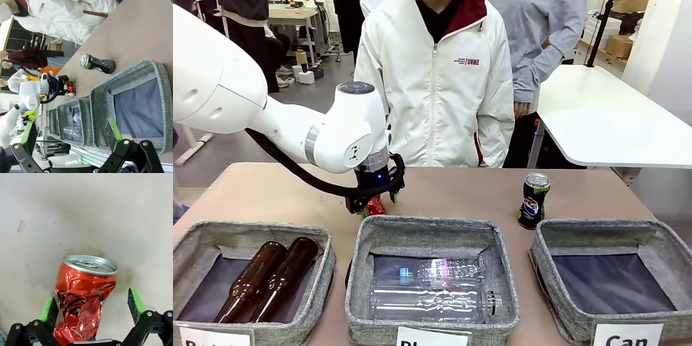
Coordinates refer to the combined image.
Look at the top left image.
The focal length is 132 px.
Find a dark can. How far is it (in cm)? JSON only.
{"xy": [97, 63], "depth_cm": 46.0}
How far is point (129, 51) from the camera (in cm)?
41.0
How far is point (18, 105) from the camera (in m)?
0.676
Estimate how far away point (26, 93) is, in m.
0.701
